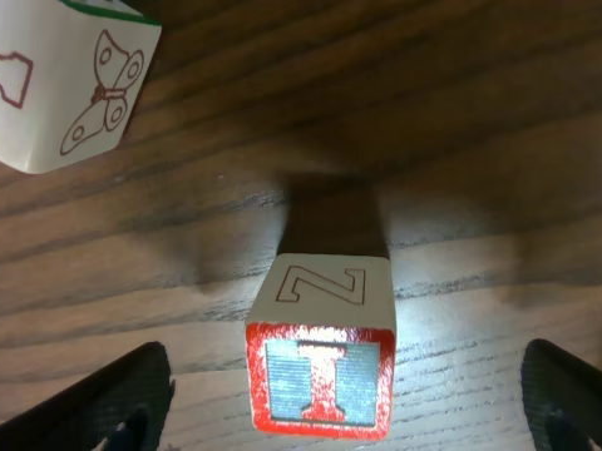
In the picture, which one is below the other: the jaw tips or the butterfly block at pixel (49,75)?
The jaw tips.

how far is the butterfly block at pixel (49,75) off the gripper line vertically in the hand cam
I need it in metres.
Up 0.066 meters.

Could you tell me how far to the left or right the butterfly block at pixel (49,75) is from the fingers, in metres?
Left 0.046 meters.

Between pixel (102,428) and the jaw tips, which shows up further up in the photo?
The jaw tips.

